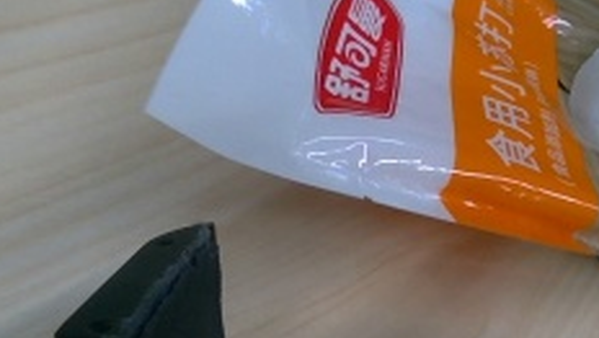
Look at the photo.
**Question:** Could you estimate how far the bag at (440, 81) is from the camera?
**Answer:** Approx. 136mm

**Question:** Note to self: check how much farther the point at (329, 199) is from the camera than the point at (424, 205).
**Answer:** Approx. 34mm

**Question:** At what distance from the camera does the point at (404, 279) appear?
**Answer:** Approx. 139mm

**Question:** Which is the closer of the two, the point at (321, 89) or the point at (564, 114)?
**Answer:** The point at (321, 89)

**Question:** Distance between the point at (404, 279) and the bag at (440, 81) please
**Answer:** Approx. 50mm

